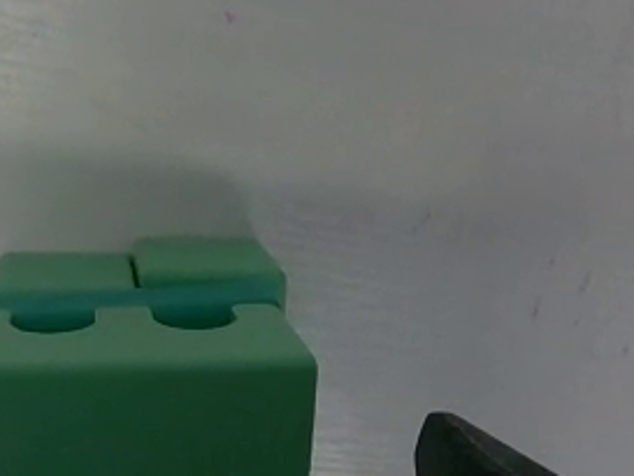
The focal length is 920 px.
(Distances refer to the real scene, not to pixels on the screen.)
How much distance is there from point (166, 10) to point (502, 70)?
0.256 ft

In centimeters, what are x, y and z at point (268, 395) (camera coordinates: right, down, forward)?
(-0.8, 2.5, 14.2)

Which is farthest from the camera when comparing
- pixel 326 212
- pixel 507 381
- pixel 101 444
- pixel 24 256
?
pixel 507 381

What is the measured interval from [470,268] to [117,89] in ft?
0.311

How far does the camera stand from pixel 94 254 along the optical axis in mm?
204

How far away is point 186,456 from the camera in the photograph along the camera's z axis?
0.141 m

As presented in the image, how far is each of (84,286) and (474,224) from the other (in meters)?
0.098

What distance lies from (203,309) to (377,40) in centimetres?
8.0

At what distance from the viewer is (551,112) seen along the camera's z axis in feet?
0.738

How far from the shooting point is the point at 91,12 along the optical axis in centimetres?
19.3

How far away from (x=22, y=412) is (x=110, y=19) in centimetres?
9.6

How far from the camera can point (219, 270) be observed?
0.646 ft

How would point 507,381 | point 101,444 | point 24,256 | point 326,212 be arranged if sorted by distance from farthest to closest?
point 507,381
point 326,212
point 24,256
point 101,444

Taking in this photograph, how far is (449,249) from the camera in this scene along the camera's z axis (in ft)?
0.743

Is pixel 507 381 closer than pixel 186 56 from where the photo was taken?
No

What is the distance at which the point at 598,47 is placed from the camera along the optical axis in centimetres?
22.4

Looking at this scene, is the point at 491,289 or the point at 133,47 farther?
the point at 491,289

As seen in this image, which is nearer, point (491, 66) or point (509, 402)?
point (491, 66)

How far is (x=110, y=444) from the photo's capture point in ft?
0.450

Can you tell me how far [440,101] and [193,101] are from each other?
57mm

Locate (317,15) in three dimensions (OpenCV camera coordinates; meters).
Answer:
(-0.001, -0.048, 0.206)

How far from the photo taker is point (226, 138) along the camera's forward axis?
0.207m

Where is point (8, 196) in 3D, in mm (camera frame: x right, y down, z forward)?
(-69, -9, 197)
